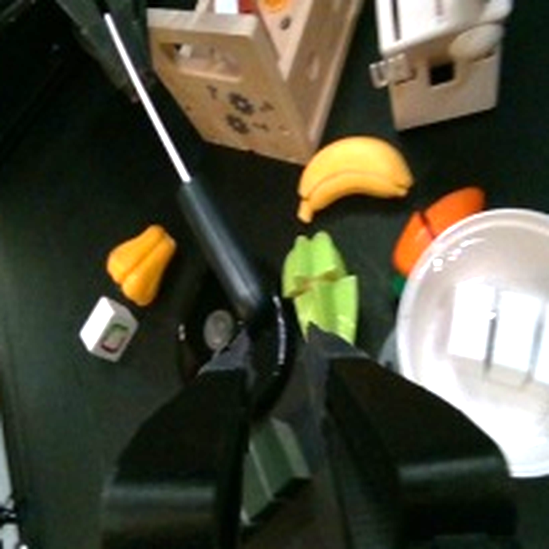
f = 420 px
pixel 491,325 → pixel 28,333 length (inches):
21
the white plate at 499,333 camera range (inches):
10
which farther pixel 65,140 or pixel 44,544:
pixel 65,140
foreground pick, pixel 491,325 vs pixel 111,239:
pixel 491,325
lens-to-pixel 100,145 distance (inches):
23
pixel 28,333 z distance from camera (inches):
21
